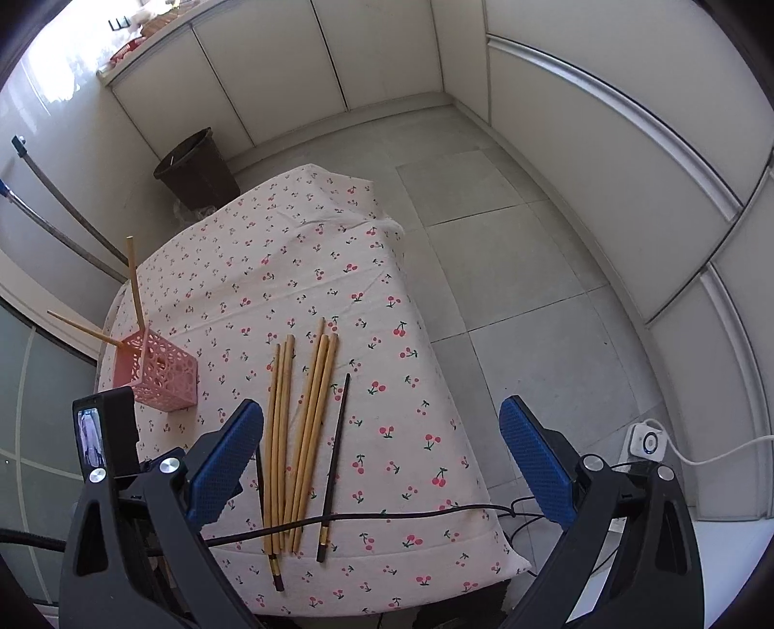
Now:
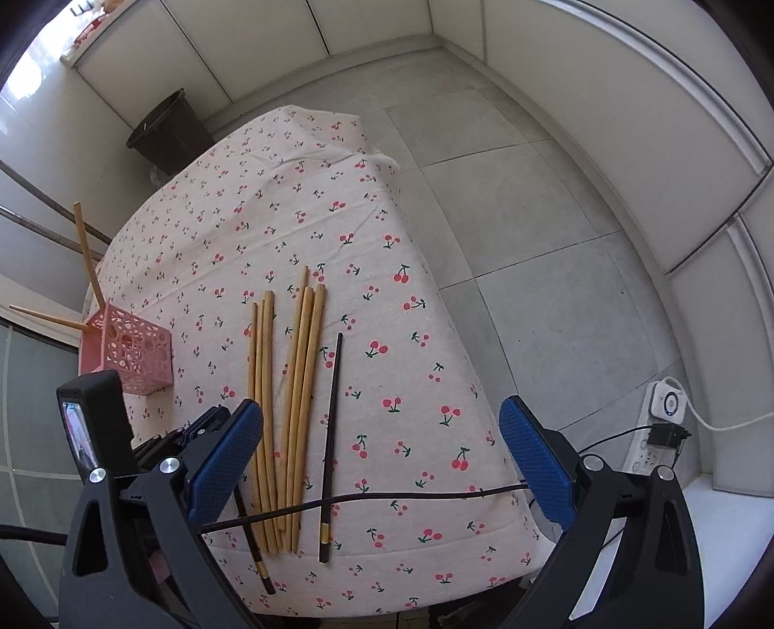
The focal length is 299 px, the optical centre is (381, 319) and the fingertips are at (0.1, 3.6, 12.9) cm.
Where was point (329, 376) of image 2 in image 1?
[337, 407]
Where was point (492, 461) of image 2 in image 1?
[466, 481]
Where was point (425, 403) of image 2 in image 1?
[413, 432]
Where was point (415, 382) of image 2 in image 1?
[406, 415]
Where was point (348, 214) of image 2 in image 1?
[359, 276]
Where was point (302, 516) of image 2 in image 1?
[305, 521]
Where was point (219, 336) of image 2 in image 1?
[244, 368]
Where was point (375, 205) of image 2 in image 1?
[382, 269]
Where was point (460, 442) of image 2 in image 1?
[440, 464]
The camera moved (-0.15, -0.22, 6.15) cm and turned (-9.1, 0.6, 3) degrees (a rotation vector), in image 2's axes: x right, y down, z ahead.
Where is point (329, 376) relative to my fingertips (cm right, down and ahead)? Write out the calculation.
Same point in image 1: (337, 407)
Lens distortion: too large to triangulate
Depth by eye ≈ 23.5 cm
Right of the camera = (x − centre x) × depth ÷ focal length = (329 − 381) × 23.5 ÷ 299 = -4.1 cm
Down from the camera = (y − centre y) × depth ÷ focal length = (376 − 319) × 23.5 ÷ 299 = 4.5 cm
From the fingertips = (right, down, depth) − fingertips = (-4.1, 4.5, 23.5) − (0.1, 3.6, 12.9) = (-4.2, 0.9, 10.6) cm
Between the fingers? no
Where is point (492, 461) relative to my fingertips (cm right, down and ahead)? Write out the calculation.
Same point in image 1: (466, 481)
Lens distortion: too large to triangulate
Depth by eye ≈ 18.9 cm
Right of the camera ≈ 8.0 cm
Down from the camera ≈ 10.3 cm
From the fingertips = (right, down, depth) − fingertips = (8.0, 10.3, 18.9) − (0.1, 3.6, 12.9) = (7.9, 6.7, 6.0) cm
Between the fingers? no
